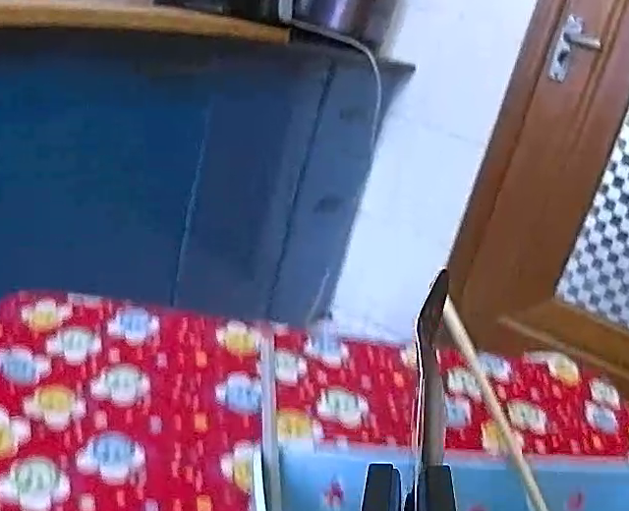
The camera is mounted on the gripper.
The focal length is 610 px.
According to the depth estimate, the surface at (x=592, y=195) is 141.4 cm from the camera.
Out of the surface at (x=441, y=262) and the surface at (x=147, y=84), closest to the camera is the surface at (x=147, y=84).
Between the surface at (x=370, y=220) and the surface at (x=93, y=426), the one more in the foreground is the surface at (x=93, y=426).
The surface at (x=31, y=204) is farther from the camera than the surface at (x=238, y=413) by 29.7 cm.
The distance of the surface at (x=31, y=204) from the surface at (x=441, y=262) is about 118.3 cm.
